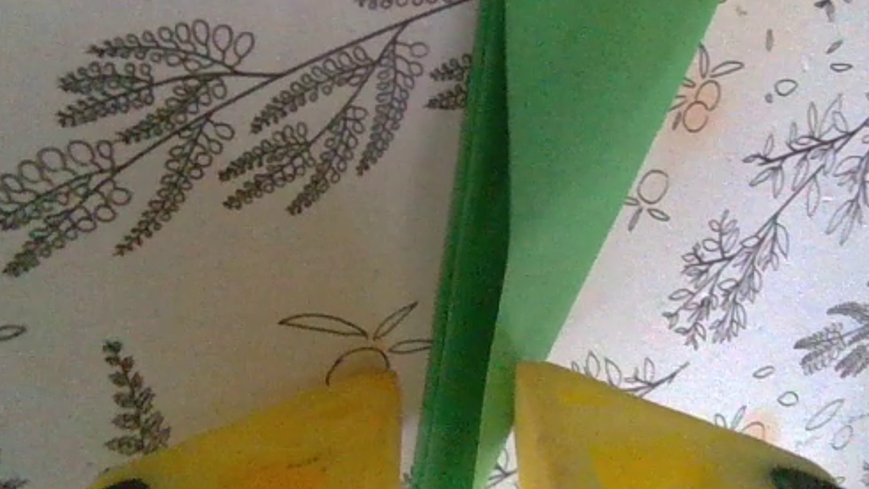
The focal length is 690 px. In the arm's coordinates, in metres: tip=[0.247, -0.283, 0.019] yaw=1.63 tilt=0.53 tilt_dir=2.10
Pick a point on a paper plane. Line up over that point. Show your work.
Paper plane: pixel (599, 75)
Where the gripper would land: (446, 386)
Error right in the picture ≈ 0.024 m
Error up in the picture ≈ 0.042 m
Picture right, in the arm's axes = (cos(yaw), sin(yaw)) = (cos(1.63), sin(1.63)) = (-0.059, 0.998)
Picture up, in the arm's axes = (-sin(yaw), cos(yaw)) = (-0.998, -0.059)
Move = error right × picture right + error up × picture up = 0.024 × (-0.059, 0.998) + 0.042 × (-0.998, -0.059) = (-0.043, 0.021) m
Goal = tip + move = (0.247, -0.283) + (-0.043, 0.021) = (0.204, -0.262) m
Distance to move = √((-0.043)² + 0.021²) = 0.048 m
Lined up before the move (within 0.02 m)? 0.048 ≥ 0.02, so no
